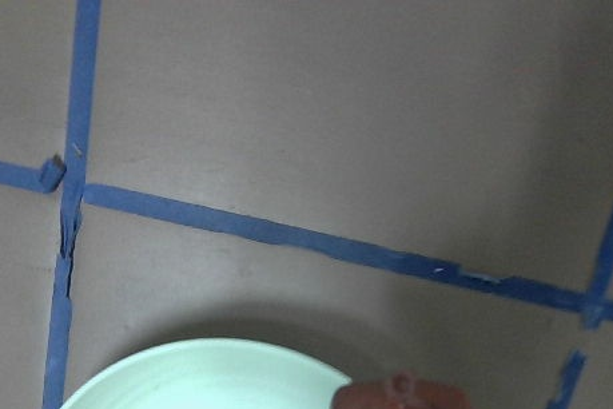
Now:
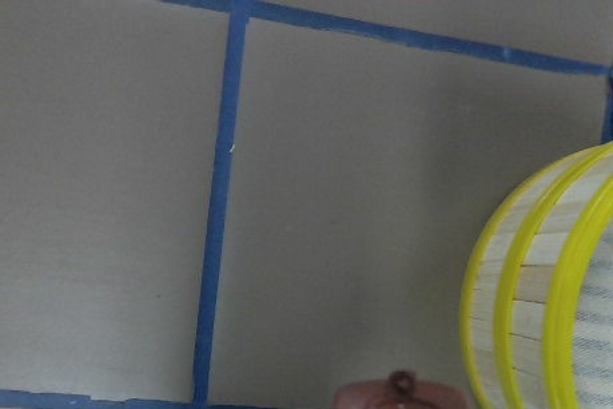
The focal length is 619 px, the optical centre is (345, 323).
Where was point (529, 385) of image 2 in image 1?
out of view
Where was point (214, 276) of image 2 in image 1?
out of view
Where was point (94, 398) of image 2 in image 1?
[465, 269]
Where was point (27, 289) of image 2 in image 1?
[409, 110]
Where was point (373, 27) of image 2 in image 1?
out of view
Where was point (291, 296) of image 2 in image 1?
out of view
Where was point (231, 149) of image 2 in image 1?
out of view
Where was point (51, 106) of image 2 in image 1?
out of view
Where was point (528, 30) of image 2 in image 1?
out of view
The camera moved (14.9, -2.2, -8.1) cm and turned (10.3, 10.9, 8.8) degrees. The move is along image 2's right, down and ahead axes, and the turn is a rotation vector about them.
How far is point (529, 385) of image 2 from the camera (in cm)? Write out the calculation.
Same point in image 1: out of view, so can't triangulate
Estimated depth ≈ 31.7 cm
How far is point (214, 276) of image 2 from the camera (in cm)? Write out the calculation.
Same point in image 1: out of view, so can't triangulate
Estimated depth ≈ 37.5 cm
